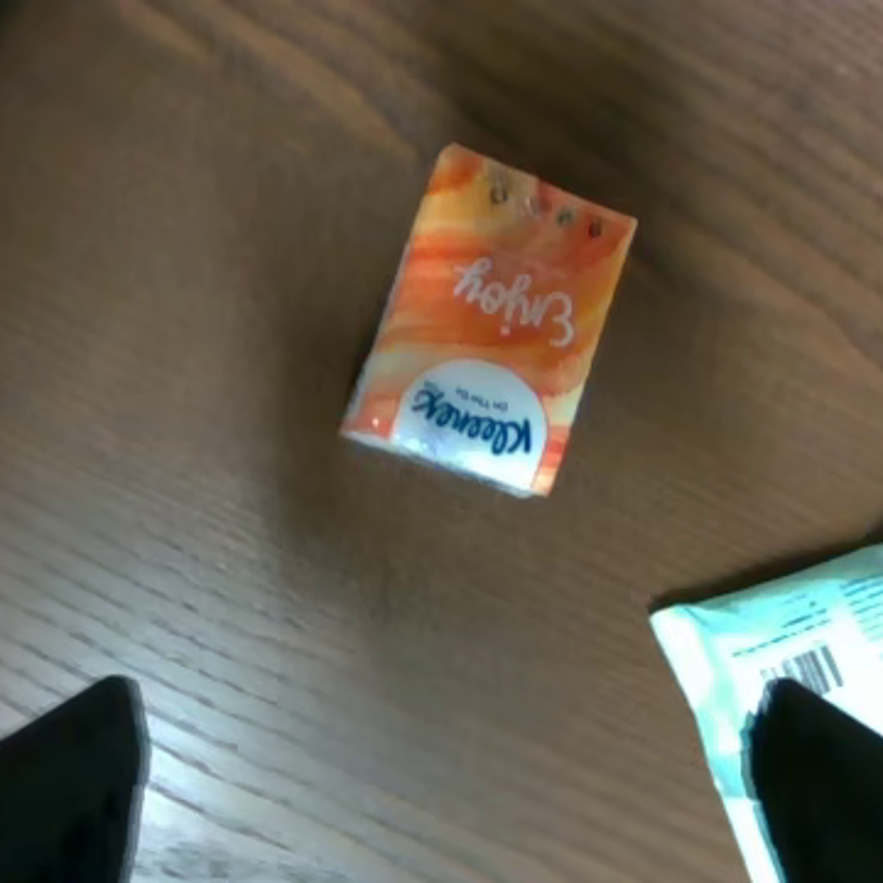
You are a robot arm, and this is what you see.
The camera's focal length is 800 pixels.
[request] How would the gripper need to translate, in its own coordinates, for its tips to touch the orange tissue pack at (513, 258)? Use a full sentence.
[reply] I can touch the orange tissue pack at (513, 258) with my fingertips by moving 0.019 m right, 0.027 m up and 0.122 m forward.
